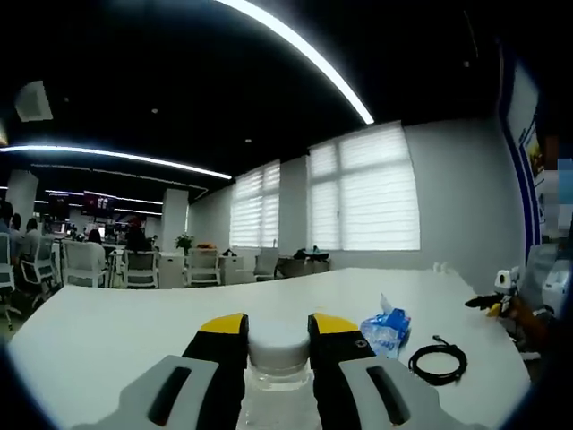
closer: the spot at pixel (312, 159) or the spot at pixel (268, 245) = the spot at pixel (312, 159)
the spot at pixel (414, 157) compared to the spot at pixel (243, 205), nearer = the spot at pixel (414, 157)
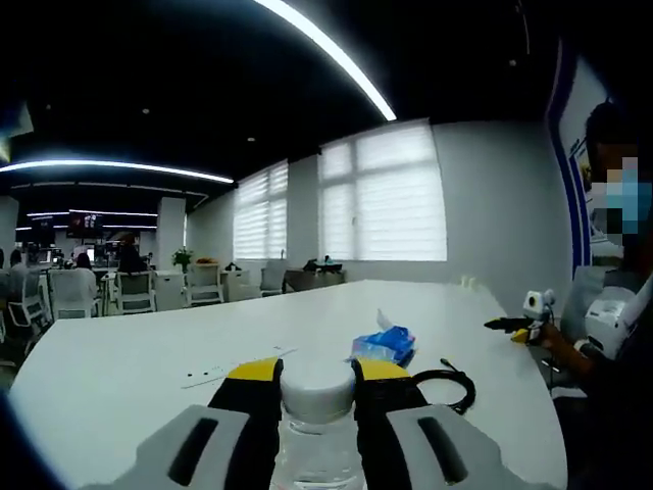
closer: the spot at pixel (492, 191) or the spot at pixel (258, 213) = the spot at pixel (492, 191)
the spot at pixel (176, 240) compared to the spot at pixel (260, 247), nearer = the spot at pixel (260, 247)
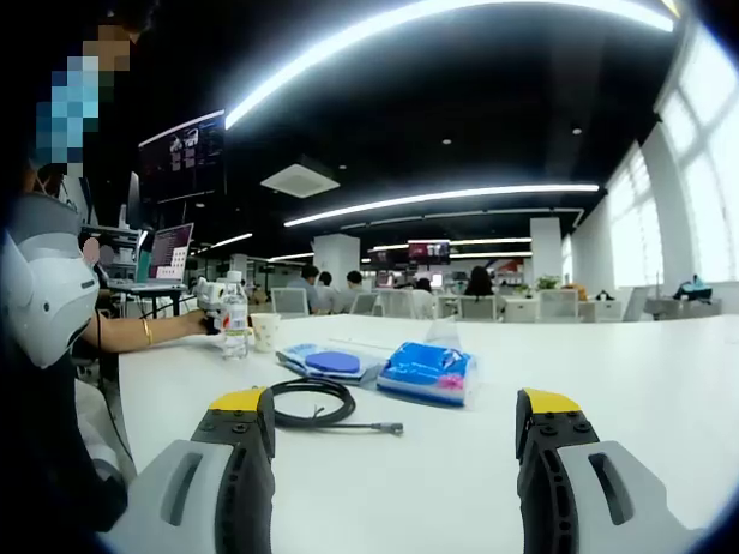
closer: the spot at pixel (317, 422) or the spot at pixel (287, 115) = the spot at pixel (317, 422)
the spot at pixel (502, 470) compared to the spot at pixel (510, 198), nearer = the spot at pixel (502, 470)
